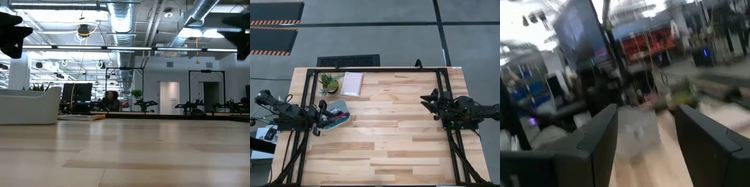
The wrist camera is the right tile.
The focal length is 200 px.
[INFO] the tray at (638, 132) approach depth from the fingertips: 34.5 centimetres
